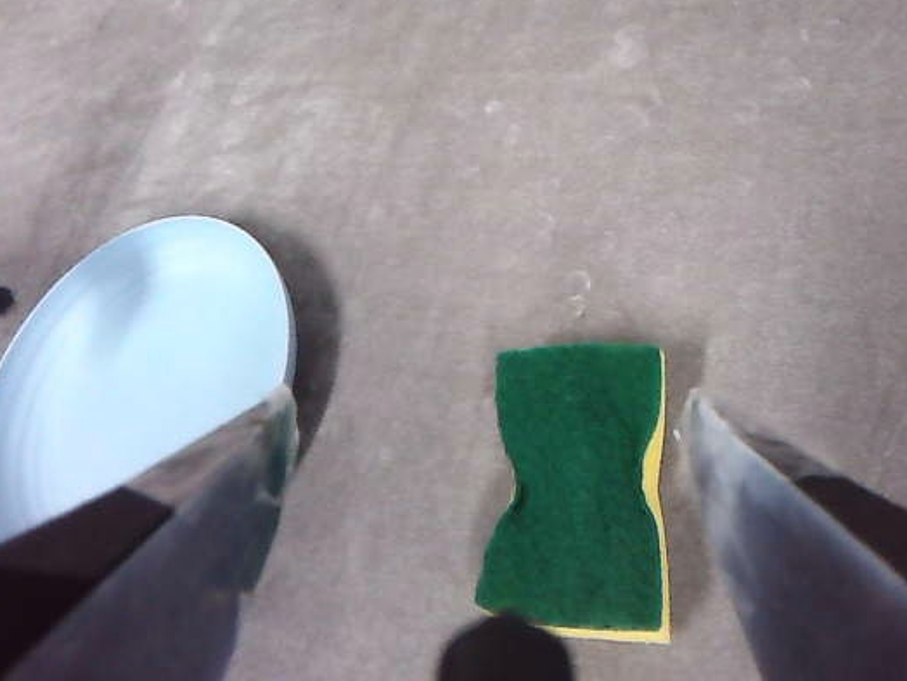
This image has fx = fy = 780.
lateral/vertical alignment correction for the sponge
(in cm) Right by 3.3 centimeters, down by 10.4 centimeters.
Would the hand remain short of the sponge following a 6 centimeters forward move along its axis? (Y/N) Y.
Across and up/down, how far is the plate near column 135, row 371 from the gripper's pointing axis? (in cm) Left by 19.6 centimeters, down by 13.9 centimeters.
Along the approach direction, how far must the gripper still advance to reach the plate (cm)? 26.6 centimeters.
